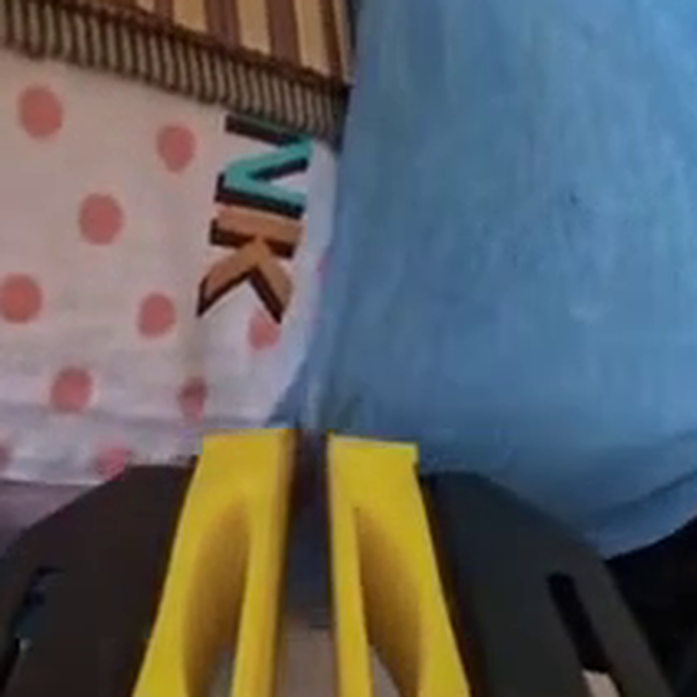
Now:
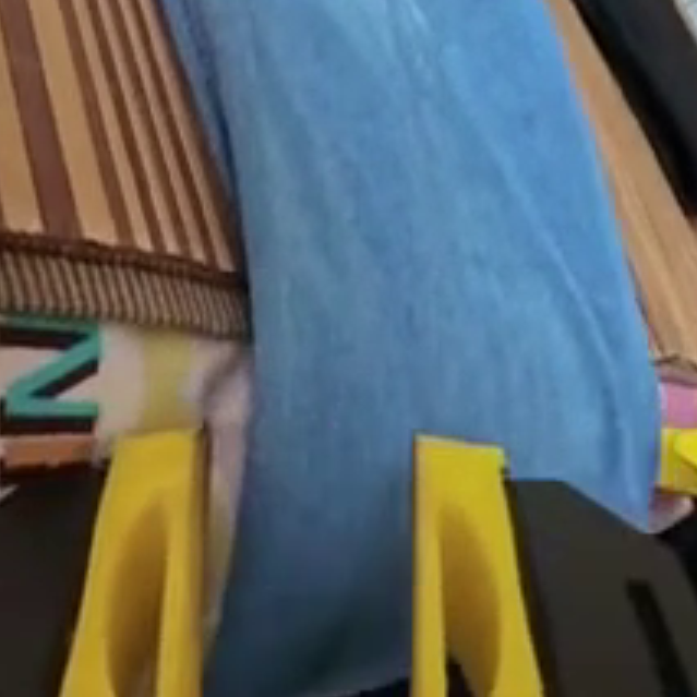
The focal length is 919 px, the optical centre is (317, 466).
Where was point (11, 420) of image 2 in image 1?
[228, 191]
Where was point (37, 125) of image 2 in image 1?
out of view
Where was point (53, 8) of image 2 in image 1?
out of view
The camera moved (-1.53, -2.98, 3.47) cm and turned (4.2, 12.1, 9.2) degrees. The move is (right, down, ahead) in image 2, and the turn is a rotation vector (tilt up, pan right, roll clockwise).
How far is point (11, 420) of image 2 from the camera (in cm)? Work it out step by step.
Match in image 1: (228, 191)
Lens distortion: too large to triangulate
Estimated depth ≈ 15.1 cm
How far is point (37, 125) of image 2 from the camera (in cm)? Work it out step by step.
Match in image 1: out of view, so can't triangulate
Estimated depth ≈ 16.4 cm
